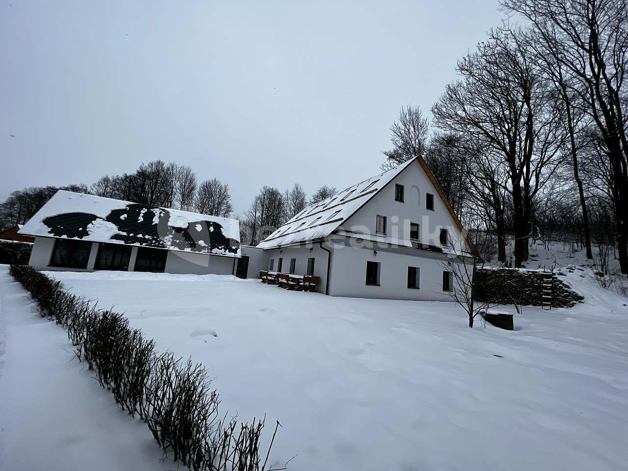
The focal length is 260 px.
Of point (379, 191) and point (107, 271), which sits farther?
point (107, 271)

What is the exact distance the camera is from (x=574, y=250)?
21266 mm

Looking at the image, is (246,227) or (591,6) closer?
(591,6)

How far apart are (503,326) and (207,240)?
66.7 feet

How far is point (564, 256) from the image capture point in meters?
20.2

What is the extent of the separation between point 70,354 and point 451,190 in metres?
25.8

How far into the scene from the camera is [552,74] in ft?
49.9

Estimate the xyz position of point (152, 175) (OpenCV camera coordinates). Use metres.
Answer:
(-20.80, -7.67, 33.09)

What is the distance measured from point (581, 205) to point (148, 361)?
27.6m

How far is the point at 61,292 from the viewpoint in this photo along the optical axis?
19.7 ft

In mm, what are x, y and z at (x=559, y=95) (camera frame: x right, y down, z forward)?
(14971, -8527, 15711)

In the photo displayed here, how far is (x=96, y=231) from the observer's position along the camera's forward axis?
59.5 feet

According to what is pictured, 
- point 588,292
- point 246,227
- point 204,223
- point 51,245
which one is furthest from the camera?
point 246,227

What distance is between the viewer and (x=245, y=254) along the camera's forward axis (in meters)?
23.5

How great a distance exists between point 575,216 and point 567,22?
53.9 feet

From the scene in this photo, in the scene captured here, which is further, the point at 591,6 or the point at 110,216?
the point at 110,216

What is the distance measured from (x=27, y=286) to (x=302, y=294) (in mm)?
9656

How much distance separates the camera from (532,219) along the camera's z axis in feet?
64.1

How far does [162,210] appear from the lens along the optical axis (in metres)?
22.8

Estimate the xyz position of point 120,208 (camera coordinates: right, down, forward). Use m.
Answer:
(-15.72, -2.22, 20.94)

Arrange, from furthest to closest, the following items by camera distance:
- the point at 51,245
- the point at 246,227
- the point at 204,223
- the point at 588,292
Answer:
the point at 246,227 > the point at 204,223 > the point at 51,245 > the point at 588,292

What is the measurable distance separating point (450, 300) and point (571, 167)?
46.7 feet

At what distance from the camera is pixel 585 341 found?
6.48m
